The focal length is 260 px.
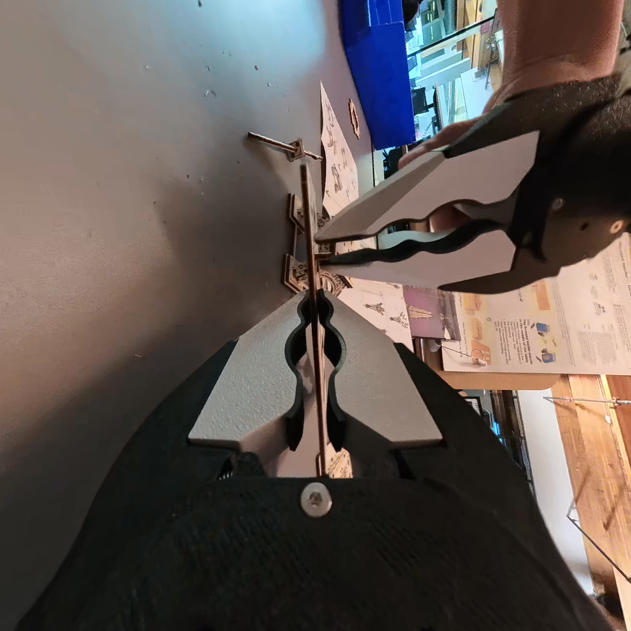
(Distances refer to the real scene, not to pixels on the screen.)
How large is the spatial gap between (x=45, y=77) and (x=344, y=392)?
0.133m

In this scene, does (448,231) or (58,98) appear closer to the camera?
(58,98)

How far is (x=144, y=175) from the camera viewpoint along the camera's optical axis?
0.109m

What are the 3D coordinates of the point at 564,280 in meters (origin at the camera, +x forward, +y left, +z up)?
(0.496, -0.466, 0.065)

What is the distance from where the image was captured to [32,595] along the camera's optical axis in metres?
0.069

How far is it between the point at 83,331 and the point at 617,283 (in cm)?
80.1

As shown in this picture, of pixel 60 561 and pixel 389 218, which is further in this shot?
pixel 389 218

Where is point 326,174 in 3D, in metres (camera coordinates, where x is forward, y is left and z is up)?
(0.305, -0.013, 0.163)

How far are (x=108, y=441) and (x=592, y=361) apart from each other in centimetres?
67.0

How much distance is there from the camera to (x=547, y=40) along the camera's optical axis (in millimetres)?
143

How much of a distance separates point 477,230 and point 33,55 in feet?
0.584

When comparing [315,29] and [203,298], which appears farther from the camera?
[315,29]

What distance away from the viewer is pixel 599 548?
4483 mm

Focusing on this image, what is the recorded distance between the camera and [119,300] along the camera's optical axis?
0.314 ft

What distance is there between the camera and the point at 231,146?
0.532 ft

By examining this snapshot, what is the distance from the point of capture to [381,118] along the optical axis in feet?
2.003

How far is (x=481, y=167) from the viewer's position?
0.115 metres

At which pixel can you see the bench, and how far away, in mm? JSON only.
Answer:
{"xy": [119, 204], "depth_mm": 99}

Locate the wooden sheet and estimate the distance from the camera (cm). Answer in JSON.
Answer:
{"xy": [311, 273], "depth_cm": 12.1}
